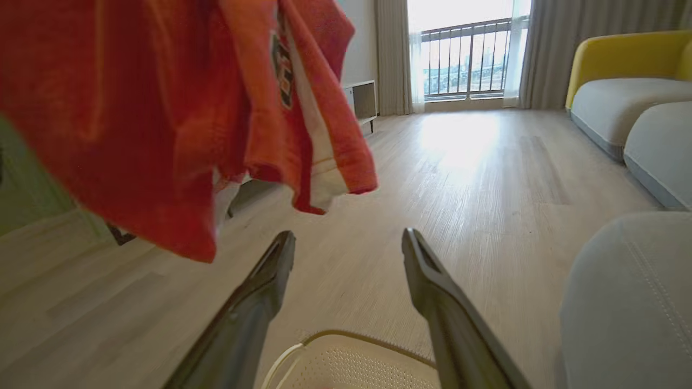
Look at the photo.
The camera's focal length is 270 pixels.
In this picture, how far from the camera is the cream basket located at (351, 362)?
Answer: Approximately 47.7 cm
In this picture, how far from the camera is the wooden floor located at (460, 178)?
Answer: Approximately 143.0 cm
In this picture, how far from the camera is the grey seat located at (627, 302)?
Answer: Approximately 32.8 cm
